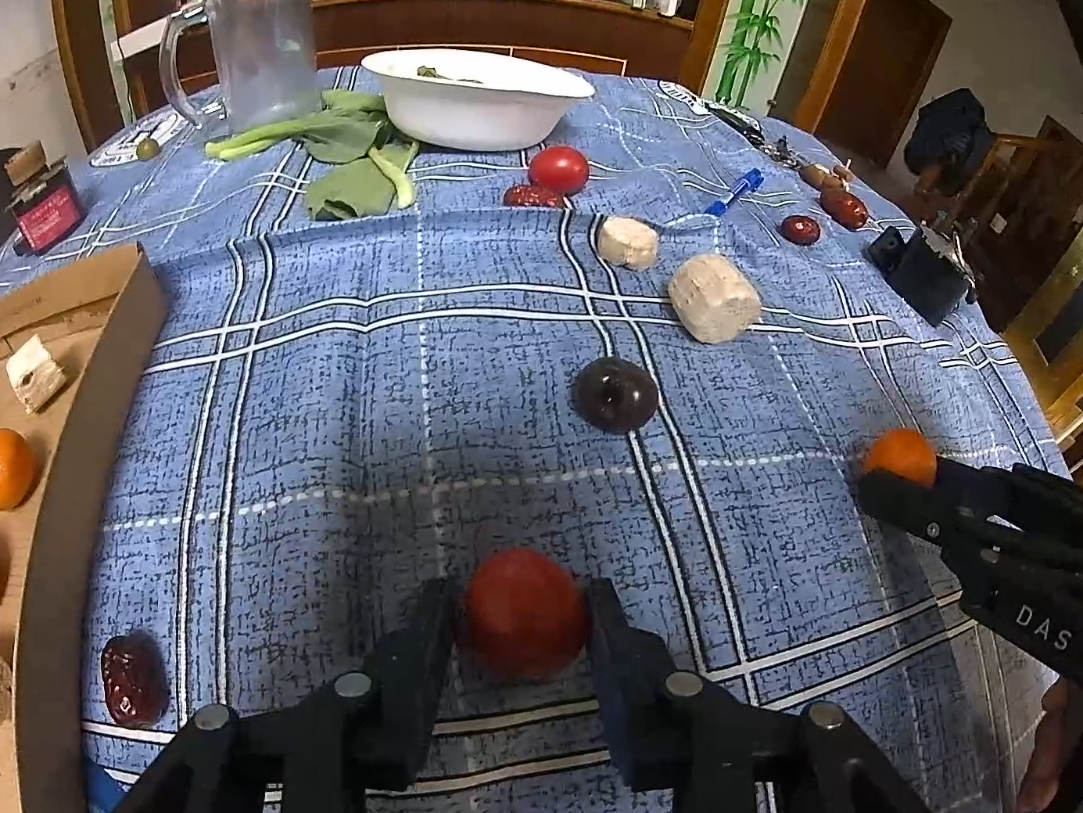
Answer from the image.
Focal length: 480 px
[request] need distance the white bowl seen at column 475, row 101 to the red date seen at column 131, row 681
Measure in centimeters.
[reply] 29.9 centimeters
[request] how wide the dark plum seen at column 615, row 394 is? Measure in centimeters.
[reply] 2.8 centimeters
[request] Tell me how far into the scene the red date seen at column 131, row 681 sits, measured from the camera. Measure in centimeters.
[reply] 9.0 centimeters
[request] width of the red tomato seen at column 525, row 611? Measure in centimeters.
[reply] 2.9 centimeters
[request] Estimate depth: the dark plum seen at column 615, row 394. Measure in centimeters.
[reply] 14.9 centimeters
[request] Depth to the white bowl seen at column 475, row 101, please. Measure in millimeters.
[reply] 209 millimeters
